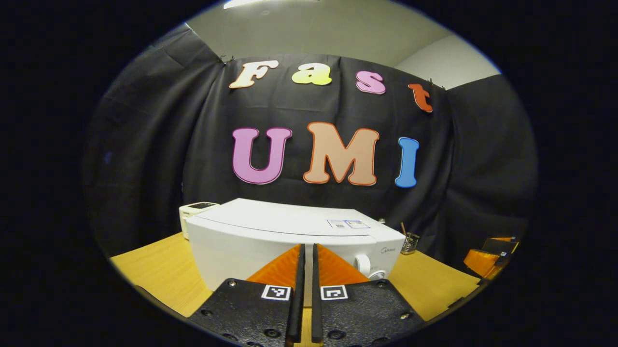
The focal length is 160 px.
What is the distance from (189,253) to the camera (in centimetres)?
36.7

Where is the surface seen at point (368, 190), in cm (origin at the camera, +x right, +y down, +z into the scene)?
(28.2, 7.8, 68.2)

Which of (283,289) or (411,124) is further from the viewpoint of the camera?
(411,124)

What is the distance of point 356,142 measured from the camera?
66.9 cm

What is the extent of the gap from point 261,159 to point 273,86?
1.611 feet

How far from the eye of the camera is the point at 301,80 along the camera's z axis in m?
0.709

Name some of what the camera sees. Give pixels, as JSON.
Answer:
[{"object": "microwave", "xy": [294, 236]}, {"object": "table", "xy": [159, 274]}]

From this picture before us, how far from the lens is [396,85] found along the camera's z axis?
2.273ft

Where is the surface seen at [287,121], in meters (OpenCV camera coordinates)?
(-0.093, -0.289, 0.679)

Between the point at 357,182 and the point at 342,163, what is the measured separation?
0.120 meters

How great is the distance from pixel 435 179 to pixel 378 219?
44.6cm

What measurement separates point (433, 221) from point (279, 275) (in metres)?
1.047

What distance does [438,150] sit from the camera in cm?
66.4

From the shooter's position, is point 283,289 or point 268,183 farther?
point 268,183

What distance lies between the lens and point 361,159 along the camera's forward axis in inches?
26.46

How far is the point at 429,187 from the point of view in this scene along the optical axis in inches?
26.25

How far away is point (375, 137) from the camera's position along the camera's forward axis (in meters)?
0.674
